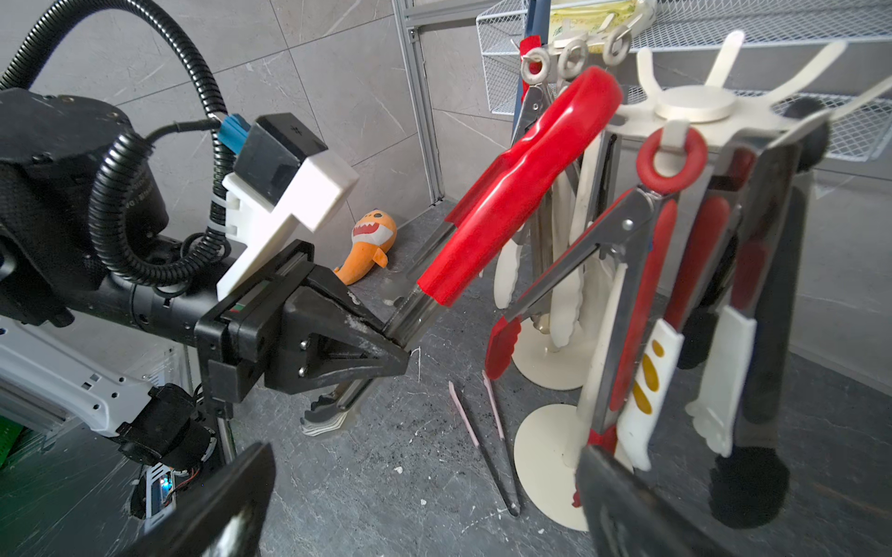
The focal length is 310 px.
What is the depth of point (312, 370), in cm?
19.2
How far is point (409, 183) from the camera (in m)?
0.92
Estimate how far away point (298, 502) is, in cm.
43.5
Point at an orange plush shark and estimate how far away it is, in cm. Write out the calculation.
Position in the image: (376, 227)
Edges: (352, 243), (387, 258)
Span in the image = sqrt((387 - 352)^2 + (258 - 243)^2) = 38 px
Actual span ≈ 8.7 cm
Distance = focal length * actual span / span in the image = 310 * 8.7 / 38 = 71.0 cm
